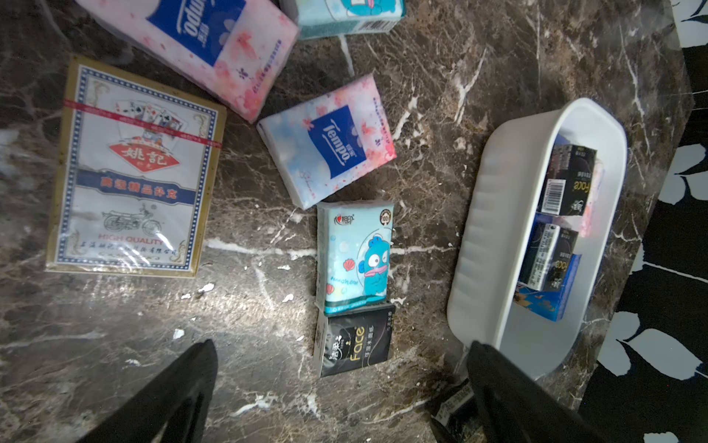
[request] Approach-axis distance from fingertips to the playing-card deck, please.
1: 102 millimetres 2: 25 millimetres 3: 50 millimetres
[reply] 3
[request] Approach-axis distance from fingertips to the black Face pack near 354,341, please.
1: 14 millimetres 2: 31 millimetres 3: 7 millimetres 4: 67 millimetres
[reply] 4
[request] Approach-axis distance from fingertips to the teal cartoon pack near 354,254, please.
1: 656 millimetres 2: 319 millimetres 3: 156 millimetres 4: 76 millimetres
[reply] 4
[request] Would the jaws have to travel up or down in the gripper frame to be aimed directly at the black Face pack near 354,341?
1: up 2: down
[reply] 2
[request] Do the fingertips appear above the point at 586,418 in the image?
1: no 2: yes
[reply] 2
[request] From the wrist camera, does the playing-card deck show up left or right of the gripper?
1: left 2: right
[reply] 1
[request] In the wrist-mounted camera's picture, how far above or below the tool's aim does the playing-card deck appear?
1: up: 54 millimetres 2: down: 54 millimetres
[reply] 1
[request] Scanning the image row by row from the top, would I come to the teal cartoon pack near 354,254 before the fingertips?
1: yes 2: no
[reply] 1
